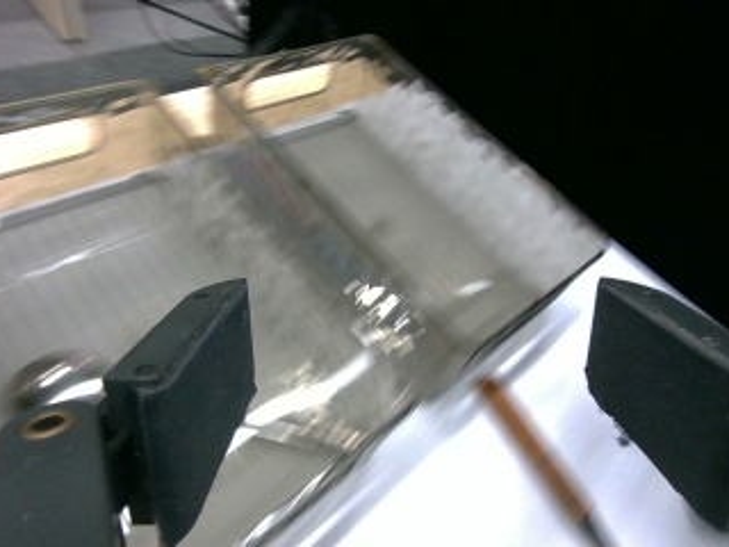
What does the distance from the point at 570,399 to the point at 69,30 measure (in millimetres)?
1672

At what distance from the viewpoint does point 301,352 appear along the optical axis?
31.0 centimetres

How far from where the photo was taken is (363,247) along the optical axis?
0.29 metres

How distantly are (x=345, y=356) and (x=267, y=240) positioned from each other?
0.10 m

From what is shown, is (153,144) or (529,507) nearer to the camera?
(529,507)

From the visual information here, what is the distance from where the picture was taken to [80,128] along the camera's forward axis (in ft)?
1.01

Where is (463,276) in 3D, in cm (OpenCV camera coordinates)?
(7.8, 0.3, 38.3)

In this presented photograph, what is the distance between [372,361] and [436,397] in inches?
1.84

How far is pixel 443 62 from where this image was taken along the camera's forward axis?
863 millimetres

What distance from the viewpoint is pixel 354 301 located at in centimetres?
32.1

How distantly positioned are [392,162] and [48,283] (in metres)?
0.28

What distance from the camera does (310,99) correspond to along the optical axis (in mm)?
426

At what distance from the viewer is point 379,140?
1.505ft

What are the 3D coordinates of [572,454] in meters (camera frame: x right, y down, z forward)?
(0.136, 0.118, 0.315)

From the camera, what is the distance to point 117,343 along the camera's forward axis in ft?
0.94

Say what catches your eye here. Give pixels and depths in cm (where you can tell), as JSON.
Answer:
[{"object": "brown handle", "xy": [527, 434], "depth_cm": 30.7}, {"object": "clear tray wall", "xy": [379, 283]}]

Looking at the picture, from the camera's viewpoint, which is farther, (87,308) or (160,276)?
(160,276)

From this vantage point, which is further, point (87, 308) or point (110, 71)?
point (110, 71)
